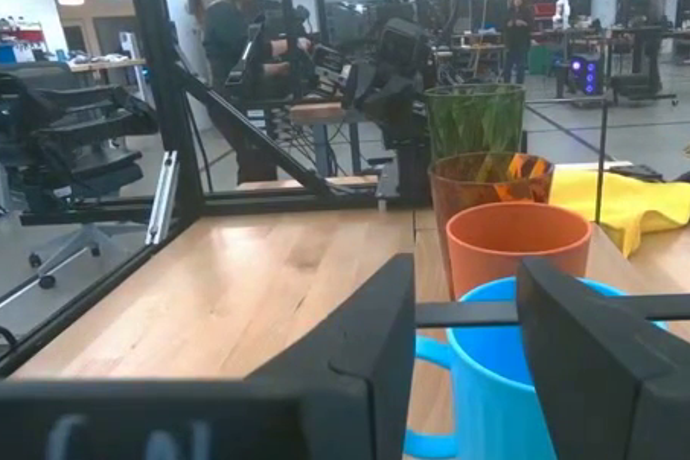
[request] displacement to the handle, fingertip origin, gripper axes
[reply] left 0.1 in / down 5.1 in / forward 3.1 in
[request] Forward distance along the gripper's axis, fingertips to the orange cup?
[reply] roughly 8.0 in
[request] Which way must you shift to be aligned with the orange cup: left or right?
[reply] right
